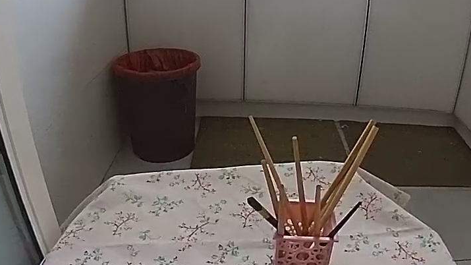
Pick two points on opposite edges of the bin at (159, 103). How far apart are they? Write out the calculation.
Physical size ≈ 24.5 cm
Edge pixels: (117, 110), (196, 106)
Apparent size = √((196 - 117)² + (110 - 106)²) = 79 px
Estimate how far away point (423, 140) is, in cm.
138.8
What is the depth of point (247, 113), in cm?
147.7
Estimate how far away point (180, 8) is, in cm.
125.9
